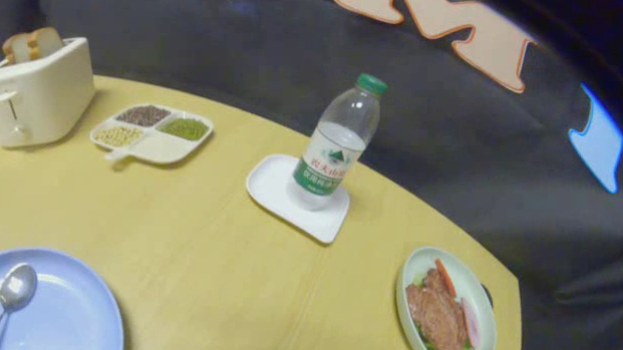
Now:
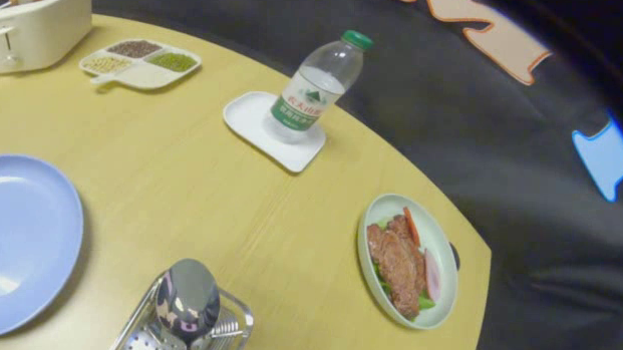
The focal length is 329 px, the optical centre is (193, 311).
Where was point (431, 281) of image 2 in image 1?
[471, 329]
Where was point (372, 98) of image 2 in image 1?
[381, 142]
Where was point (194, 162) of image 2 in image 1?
[225, 245]
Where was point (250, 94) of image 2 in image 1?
[268, 159]
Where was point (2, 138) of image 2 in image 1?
[20, 227]
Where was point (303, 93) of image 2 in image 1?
[326, 154]
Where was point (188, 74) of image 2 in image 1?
[202, 142]
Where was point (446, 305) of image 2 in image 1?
[488, 349]
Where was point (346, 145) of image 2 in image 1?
[368, 202]
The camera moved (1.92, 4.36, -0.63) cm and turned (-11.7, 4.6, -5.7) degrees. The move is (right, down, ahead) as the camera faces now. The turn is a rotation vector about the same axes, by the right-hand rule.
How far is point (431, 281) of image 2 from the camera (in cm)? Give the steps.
In image 1: (471, 329)
Lens distortion: too large to triangulate
Depth by eye ≈ 34.5 cm
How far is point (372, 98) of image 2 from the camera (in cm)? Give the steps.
In image 1: (381, 142)
Lens distortion: too large to triangulate
Depth by eye ≈ 39.5 cm
